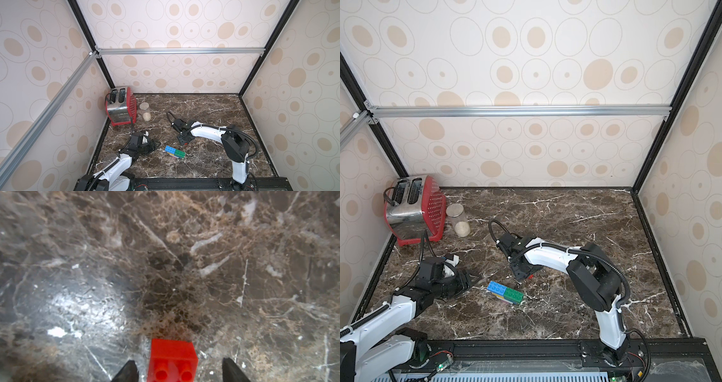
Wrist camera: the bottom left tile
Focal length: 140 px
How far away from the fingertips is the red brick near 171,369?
Roughly 0.7 centimetres.
